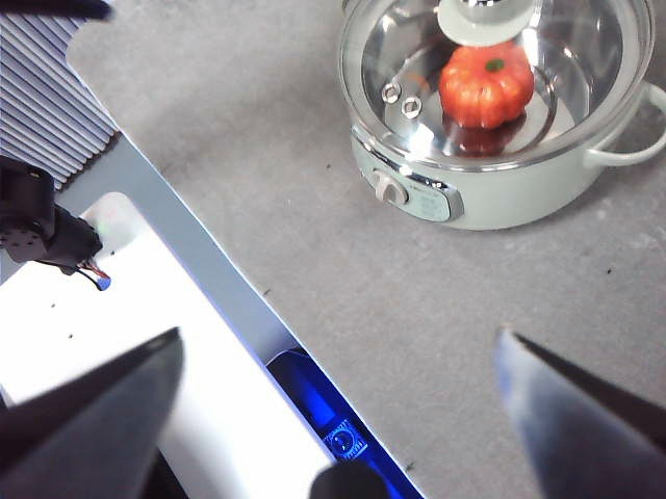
Q: Give the lateral move that would center the gripper on the pumpkin at 485,85.
(a) left by 123 millimeters
(b) right by 123 millimeters
A: (b)
Q: Estimate how much forward motion is left before the fingertips draw even with the pumpkin at 485,85.
(a) 675 millimeters
(b) 1003 millimeters
(c) 305 millimeters
(d) 454 millimeters
A: (c)
Q: Up or down relative to the camera picture to get the arm pointing at the pumpkin at 485,85?
(a) down
(b) up
A: (b)
